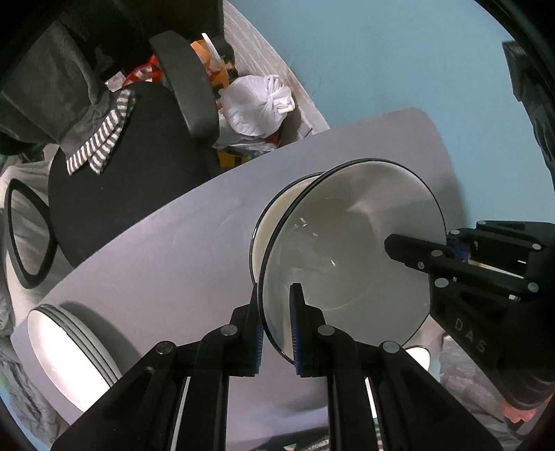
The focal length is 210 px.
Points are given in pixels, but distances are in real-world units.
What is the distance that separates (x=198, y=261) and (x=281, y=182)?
0.333ft

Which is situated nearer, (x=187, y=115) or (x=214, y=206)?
(x=214, y=206)

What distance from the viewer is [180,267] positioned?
0.178m

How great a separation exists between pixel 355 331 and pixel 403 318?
3.5cm

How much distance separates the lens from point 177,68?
209 millimetres

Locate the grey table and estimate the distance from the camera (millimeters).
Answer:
[167,257], 175 millimeters

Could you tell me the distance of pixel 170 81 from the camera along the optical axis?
20.9cm

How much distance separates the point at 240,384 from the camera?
0.192 metres

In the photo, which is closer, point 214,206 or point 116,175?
point 214,206

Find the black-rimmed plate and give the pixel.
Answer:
(350, 243)

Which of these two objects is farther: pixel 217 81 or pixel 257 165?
pixel 217 81

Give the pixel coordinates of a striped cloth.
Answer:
(101, 142)

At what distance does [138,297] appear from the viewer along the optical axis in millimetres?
172

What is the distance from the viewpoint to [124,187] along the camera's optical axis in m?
0.362

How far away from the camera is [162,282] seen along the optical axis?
17.6 cm

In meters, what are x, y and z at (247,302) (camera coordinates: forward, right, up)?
(0.189, -0.026, -0.062)

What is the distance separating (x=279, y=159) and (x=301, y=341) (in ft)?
0.506

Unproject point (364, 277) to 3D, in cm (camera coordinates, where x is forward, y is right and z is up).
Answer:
(14.4, 6.4, -3.1)

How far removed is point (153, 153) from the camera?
1.199 feet

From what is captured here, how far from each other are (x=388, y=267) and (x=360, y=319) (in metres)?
0.042
